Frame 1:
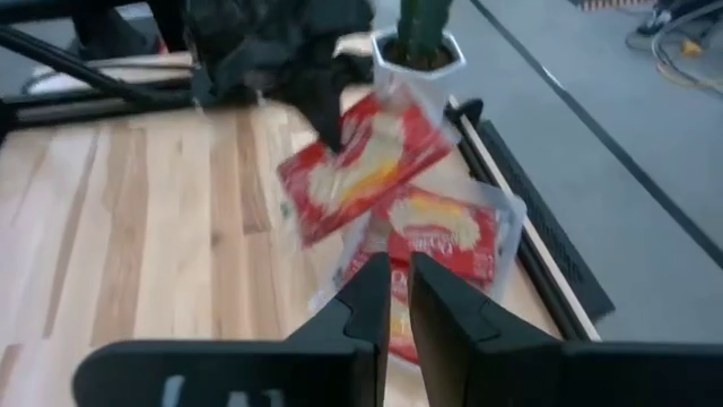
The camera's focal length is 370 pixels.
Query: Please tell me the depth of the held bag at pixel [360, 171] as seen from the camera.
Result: It's 0.338 m away.
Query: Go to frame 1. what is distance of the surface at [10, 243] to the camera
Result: That's 0.483 m.
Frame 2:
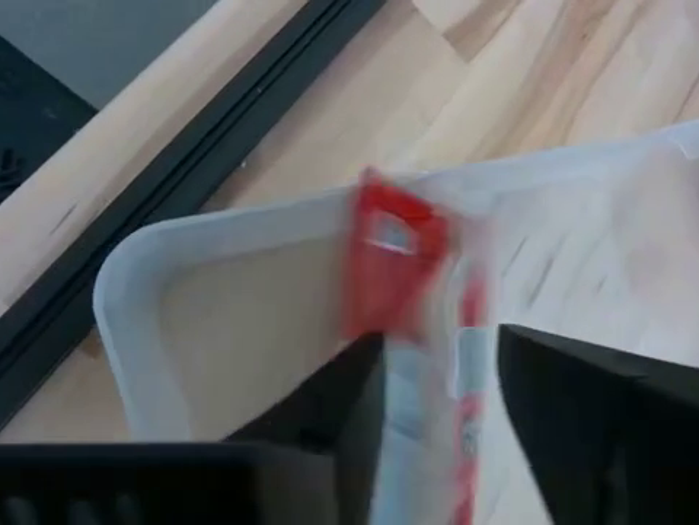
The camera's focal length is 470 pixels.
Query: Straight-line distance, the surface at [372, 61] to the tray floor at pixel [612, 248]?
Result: That's roughly 0.169 m.
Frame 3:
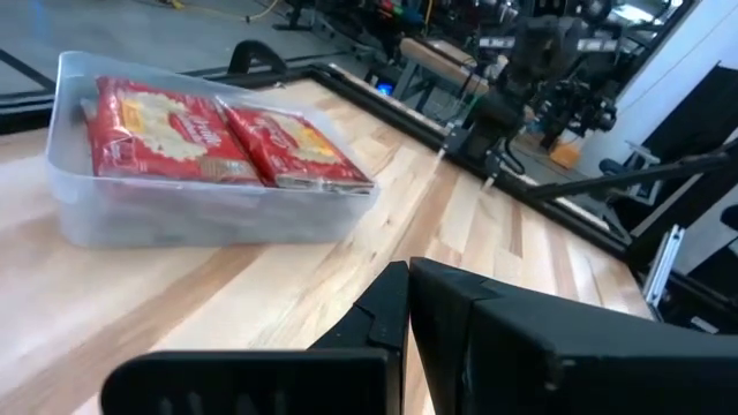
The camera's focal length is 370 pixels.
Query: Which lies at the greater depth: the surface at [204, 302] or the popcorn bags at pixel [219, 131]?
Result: It's the popcorn bags at pixel [219, 131].
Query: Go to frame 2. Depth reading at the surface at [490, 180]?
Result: Depth: 0.232 m.
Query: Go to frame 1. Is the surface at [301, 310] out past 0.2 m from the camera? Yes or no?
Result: yes
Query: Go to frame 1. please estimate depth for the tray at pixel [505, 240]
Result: It's about 0.445 m away.
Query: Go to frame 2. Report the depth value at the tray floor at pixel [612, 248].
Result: About 0.258 m.
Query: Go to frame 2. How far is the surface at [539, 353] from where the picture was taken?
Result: Approximately 0.083 m.
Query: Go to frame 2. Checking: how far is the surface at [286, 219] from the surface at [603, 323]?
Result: Roughly 0.181 m in a straight line.
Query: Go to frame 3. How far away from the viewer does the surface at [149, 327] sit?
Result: 0.241 m from the camera.
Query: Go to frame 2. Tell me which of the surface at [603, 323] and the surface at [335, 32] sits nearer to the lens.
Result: The surface at [335, 32], it seems.
